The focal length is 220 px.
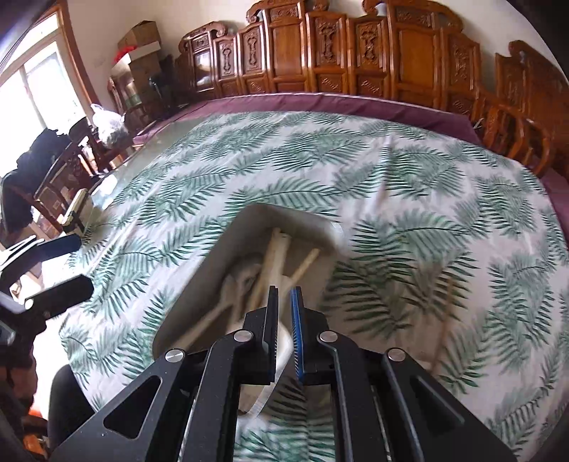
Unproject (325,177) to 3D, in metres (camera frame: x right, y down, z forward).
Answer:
(0.069, -0.103, 0.345)

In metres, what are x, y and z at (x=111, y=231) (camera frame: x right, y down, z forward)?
(-0.380, -0.018, 0.378)

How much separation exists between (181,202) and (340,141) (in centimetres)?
33.5

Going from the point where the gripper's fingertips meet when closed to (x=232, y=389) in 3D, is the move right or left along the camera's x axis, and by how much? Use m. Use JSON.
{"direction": "left", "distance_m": 0.017}

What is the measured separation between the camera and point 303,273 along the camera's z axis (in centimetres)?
24.4

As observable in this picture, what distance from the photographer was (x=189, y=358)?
69 millimetres

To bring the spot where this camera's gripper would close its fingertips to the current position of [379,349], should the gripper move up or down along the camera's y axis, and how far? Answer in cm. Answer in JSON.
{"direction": "down", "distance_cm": 7.1}

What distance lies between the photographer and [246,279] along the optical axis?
0.25 metres

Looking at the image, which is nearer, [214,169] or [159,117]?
[214,169]

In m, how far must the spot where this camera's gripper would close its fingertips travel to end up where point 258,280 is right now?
0.12

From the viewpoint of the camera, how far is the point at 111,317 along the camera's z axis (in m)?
0.25

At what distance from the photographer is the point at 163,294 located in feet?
0.86

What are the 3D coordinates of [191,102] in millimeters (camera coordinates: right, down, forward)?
(-741, -1115, 1405)

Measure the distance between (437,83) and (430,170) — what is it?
2.785 ft

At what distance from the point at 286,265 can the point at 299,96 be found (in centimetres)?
105.7

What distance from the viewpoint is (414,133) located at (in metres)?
0.40

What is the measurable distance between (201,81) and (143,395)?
1.85 meters

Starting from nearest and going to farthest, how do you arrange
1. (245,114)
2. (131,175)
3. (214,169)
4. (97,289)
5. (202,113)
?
(97,289) < (214,169) < (131,175) < (245,114) < (202,113)

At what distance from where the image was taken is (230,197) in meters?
0.35

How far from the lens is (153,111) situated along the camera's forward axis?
126.0 cm

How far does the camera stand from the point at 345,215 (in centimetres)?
28.8

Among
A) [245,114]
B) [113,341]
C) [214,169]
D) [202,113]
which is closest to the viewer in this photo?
[113,341]

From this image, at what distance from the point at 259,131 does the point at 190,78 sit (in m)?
1.45

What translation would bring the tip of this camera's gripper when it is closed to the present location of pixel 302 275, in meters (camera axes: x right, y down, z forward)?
(0.020, 0.004, 0.114)

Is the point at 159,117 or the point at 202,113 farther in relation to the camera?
the point at 159,117

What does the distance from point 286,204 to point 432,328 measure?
10.01 inches

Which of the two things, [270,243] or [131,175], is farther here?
[131,175]
